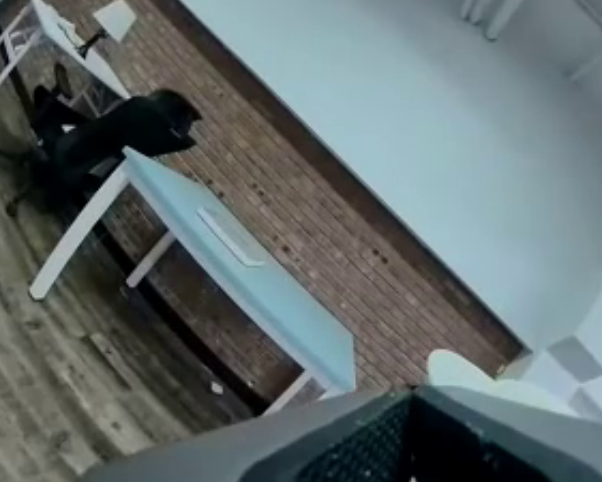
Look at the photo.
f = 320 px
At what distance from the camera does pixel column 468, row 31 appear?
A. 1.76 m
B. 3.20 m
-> A
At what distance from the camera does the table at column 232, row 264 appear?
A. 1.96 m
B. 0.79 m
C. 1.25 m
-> C
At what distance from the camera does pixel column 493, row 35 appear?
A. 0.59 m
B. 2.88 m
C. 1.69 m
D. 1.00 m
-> C
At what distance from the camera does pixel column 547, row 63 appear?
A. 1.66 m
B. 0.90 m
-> A
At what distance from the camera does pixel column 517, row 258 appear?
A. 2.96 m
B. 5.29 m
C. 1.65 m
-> C
